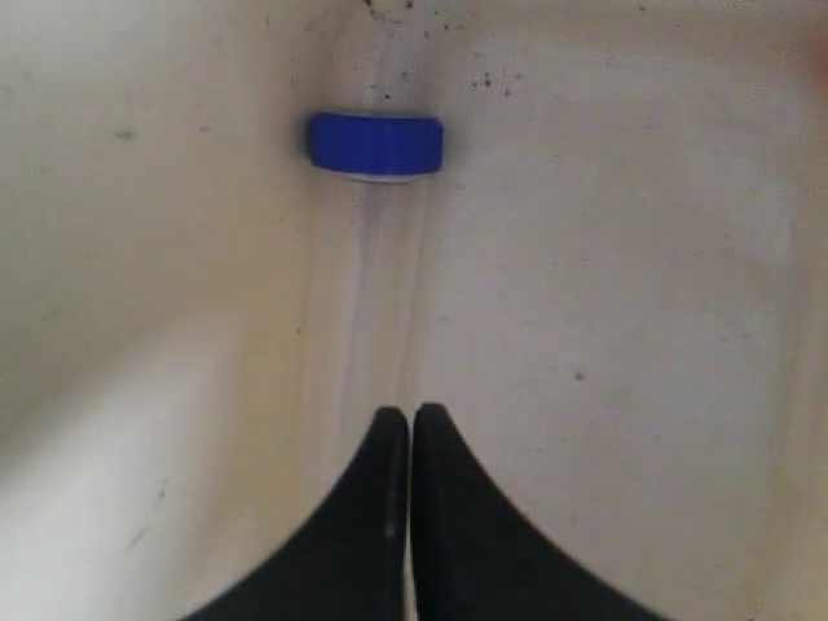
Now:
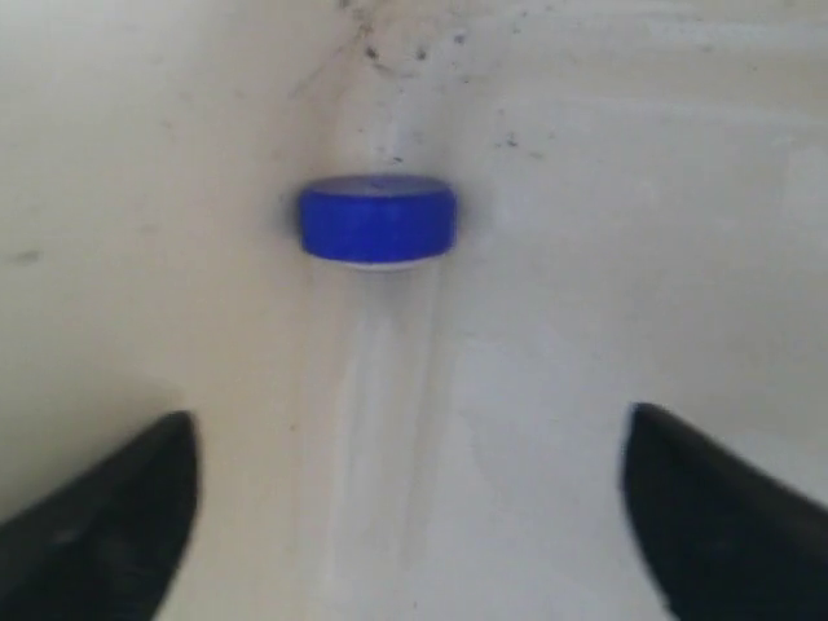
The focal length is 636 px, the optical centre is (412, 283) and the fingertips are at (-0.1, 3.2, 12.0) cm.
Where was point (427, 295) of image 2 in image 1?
[418, 208]
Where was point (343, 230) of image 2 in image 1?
[352, 145]
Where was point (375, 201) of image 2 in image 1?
[380, 121]
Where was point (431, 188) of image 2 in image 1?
[421, 117]
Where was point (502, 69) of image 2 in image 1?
[478, 17]
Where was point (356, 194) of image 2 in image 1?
[362, 116]
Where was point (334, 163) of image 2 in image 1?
[333, 97]
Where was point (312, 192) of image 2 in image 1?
[323, 113]
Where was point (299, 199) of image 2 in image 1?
[309, 123]
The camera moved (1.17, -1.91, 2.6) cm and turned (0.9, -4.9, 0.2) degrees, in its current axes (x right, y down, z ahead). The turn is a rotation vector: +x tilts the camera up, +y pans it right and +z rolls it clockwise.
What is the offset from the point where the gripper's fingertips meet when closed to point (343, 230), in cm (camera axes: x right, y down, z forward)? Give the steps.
Match in image 1: (352, 145)
Lens distortion: small
Without the rotation = (352, 145) rotated by (-0.9, 4.9, -0.2) degrees = (406, 156)
Shift in y = 156 - 230 = -74 px
Pixels from centre = 156 - 283 = -127 px
Depth = (focal length * move down - pixels from centre * move ahead) / shift = (636 * (-1.91) - (-127) * 2.6) / (-74) = (-1214.76 - (-330.2)) / (-74) = -884.56 / (-74) = 12.0 cm
Right of the camera = (x - centre x) * depth / focal length = (343 - 412) * 12.0 / 636 = -1.3 cm
Down from the camera = (y - centre y) * depth / focal length = (230 - 283) * 12.0 / 636 = -1.0 cm
From the fingertips = (right, down, depth) - fingertips = (-1.3, -1.0, 12.0) - (-0.1, 3.2, 12.0) = (-1.2, -4.2, 0.0) cm
Between the fingers? no
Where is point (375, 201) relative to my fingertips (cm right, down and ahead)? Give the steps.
Match in image 1: (380, 121)
Lens distortion: small
Without the rotation = (380, 121) rotated by (-0.9, 4.9, -0.2) degrees = (434, 132)
Shift in y = 132 - 201 = -69 px
Pixels from centre = 132 - 283 = -151 px
Depth = (focal length * move down - pixels from centre * move ahead) / shift = (636 * (-1.91) - (-151) * 2.6) / (-69) = (-1214.76 - (-392.6)) / (-69) = -822.16 / (-69) = 11.9 cm
Right of the camera = (x - centre x) * depth / focal length = (375 - 412) * 11.9 / 636 = -0.7 cm
Down from the camera = (y - centre y) * depth / focal length = (201 - 283) * 11.9 / 636 = -1.5 cm
From the fingertips = (right, down, depth) - fingertips = (-0.7, -1.5, 11.9) - (-0.1, 3.2, 12.0) = (-0.6, -4.7, -0.1) cm
Between the fingers? no
